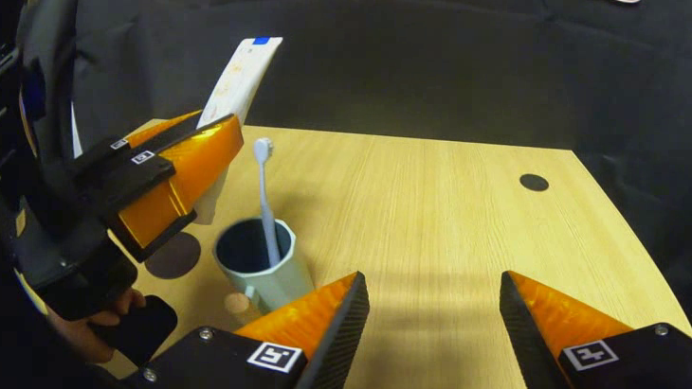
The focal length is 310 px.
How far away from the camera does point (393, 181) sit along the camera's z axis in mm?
455

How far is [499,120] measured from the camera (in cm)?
49.6

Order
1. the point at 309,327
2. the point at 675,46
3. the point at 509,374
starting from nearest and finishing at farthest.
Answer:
the point at 309,327 → the point at 509,374 → the point at 675,46

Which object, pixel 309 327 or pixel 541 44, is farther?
pixel 541 44

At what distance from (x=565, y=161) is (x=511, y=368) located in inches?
18.20

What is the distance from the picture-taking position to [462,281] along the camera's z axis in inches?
11.48

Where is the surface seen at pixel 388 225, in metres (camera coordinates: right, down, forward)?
(0.051, 0.045, 0.377)

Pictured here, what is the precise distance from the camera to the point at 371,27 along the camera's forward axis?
0.428 m

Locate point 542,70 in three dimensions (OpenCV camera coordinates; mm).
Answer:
(329, -238, 395)

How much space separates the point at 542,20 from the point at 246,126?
2.103ft

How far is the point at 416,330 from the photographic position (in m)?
0.253

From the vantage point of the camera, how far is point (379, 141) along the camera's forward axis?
56.5 centimetres

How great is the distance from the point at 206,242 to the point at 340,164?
26.2 cm

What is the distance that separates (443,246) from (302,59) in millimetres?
433

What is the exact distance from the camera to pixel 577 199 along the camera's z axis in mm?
372

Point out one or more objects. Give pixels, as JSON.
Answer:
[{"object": "cup", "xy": [263, 268]}, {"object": "toothbrush", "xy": [263, 192]}, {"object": "dark round coaster", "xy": [173, 256]}]

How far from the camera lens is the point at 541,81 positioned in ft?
1.350

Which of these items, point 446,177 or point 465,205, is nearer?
point 465,205
